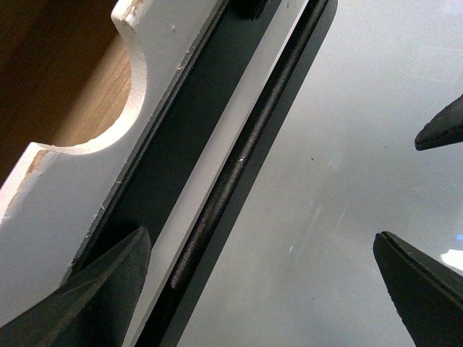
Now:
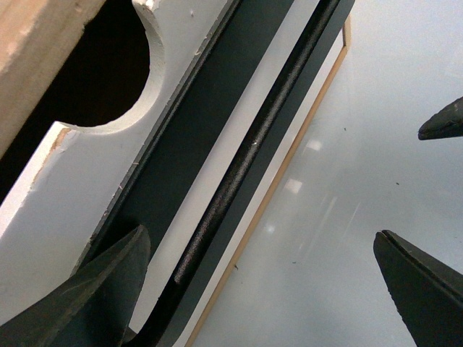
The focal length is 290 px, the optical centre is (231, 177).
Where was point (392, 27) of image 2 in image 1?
hidden
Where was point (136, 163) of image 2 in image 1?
moved
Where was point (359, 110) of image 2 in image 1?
hidden
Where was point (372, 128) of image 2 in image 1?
[294, 112]
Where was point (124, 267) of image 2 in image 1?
on the gripper
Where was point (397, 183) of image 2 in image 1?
[313, 159]
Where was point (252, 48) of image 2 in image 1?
moved
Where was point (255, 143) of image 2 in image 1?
moved
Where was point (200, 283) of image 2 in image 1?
on the gripper
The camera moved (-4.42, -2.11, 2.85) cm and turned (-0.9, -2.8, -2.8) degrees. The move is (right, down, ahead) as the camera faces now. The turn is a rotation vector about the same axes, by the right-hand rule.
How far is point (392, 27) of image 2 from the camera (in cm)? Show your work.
In image 1: hidden, so can't triangulate
Depth: about 27.2 cm
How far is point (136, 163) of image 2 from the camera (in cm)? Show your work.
In image 1: it moved, so can't triangulate
Depth: about 9.3 cm
